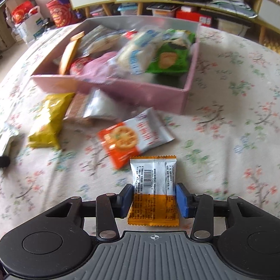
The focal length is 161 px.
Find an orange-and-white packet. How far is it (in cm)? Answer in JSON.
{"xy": [154, 190], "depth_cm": 13.6}
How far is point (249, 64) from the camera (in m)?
0.238
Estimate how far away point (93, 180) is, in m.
0.170
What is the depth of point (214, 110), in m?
0.199
